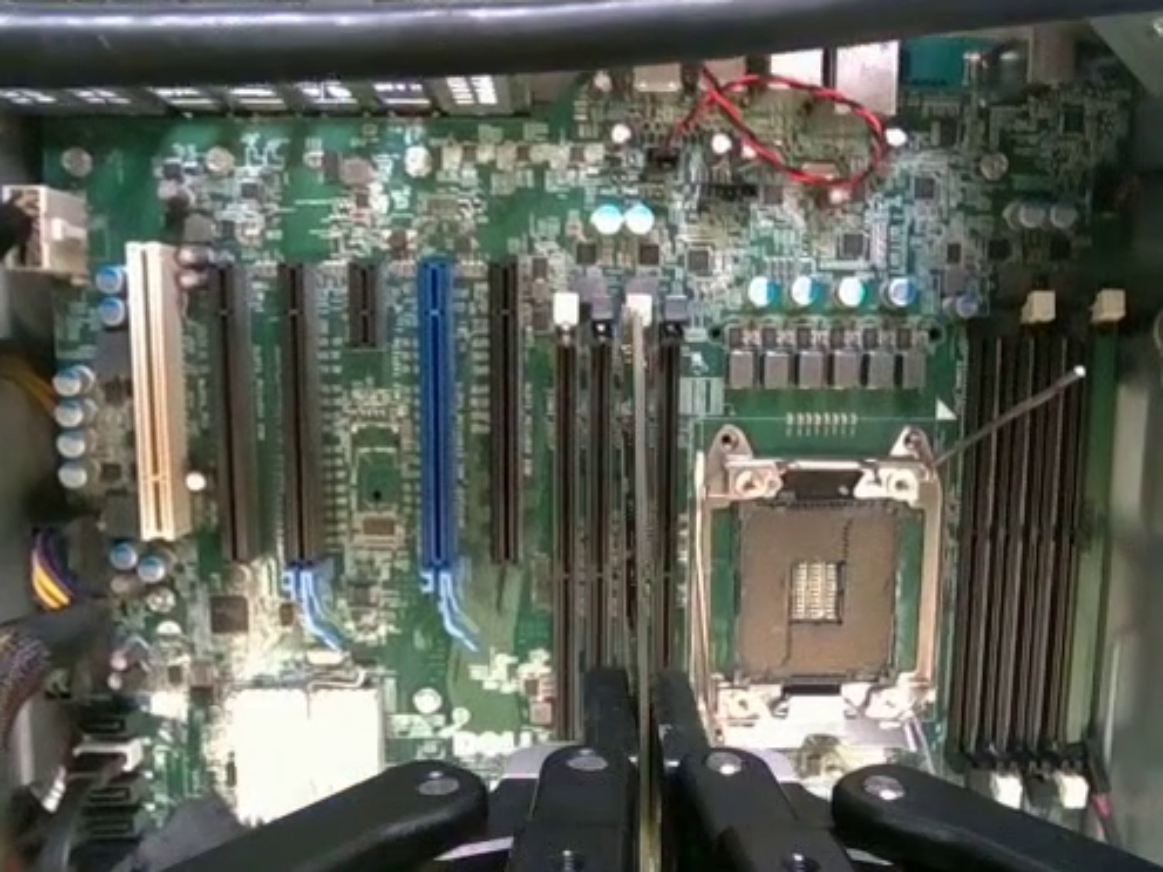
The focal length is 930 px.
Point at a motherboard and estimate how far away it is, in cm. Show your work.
Location: (453, 413)
Edge pixels: (59, 471), (1110, 413)
Apparent size = sqrt((1110 - 59)^2 + (471 - 413)^2) = 1053 px
Physical size: about 32.0 cm
Depth = focal length * physical size / apparent size = 930 * 32.0 / 1053 = 28.3 cm
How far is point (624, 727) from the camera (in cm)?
13.0
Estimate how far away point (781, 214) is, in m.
0.275
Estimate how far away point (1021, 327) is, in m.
0.267
